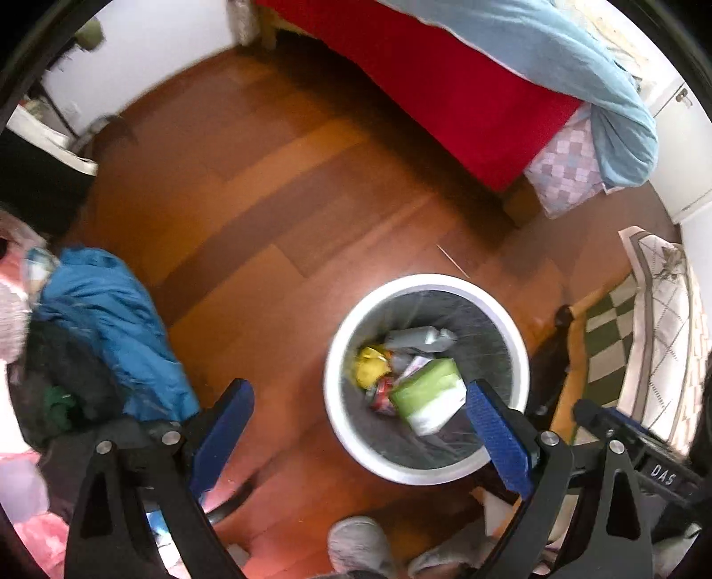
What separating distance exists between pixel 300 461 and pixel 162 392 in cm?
30.2

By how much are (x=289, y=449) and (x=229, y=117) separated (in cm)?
99.0

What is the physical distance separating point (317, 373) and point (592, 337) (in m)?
0.572

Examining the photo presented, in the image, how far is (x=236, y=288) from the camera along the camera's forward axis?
1.842 feet

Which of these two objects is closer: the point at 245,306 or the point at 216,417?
the point at 216,417

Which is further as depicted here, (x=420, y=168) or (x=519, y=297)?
(x=420, y=168)

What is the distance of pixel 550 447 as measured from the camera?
2.52 inches

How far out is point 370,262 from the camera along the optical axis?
608 mm

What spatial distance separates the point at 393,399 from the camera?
339mm

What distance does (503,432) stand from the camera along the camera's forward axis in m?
0.079

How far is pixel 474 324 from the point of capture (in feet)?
1.165

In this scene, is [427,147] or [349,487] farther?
[427,147]

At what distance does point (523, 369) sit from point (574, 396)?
15.9cm

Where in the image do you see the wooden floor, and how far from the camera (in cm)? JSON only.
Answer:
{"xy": [266, 200], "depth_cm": 62.2}

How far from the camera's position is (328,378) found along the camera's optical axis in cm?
27.7

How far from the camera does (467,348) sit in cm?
39.4

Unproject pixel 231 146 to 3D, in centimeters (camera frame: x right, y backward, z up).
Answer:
(-38.2, -66.1, 46.8)

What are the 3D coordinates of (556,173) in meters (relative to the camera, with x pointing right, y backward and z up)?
(0.407, -0.412, 0.266)
